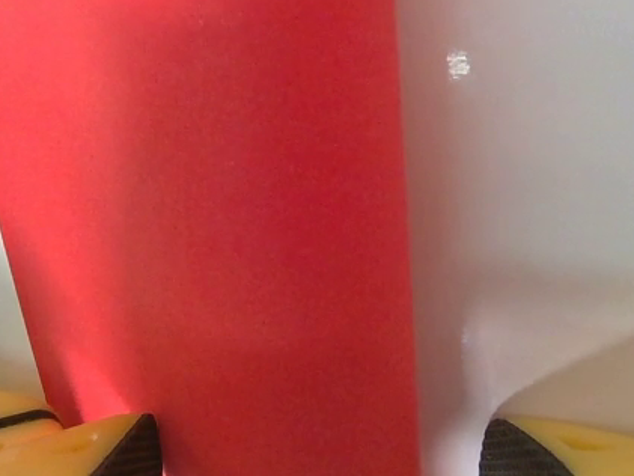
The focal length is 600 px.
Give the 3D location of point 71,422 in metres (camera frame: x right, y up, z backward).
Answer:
(-0.050, -0.037, -0.121)

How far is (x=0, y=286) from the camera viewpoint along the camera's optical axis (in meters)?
0.12

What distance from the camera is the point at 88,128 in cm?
8.7

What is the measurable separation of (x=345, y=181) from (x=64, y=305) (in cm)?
6.2

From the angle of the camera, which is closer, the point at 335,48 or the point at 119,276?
the point at 335,48

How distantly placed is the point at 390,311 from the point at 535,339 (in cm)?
2.1

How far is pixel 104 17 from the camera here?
3.05 inches

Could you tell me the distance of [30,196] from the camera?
101mm

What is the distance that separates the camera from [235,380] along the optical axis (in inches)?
3.50

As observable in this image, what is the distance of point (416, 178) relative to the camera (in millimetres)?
82

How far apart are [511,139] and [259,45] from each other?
34 millimetres

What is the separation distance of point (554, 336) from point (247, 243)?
0.04 m

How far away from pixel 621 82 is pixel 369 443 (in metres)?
0.06

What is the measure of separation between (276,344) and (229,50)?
40 millimetres

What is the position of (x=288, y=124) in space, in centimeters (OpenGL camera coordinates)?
(-0.3, 1.4, -7.2)

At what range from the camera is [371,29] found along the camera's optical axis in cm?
7.0

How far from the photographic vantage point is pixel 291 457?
9.1 cm

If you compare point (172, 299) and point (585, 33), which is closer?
point (585, 33)

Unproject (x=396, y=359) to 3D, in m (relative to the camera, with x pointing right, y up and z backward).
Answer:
(0.011, -0.017, -0.086)

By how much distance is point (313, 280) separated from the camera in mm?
79
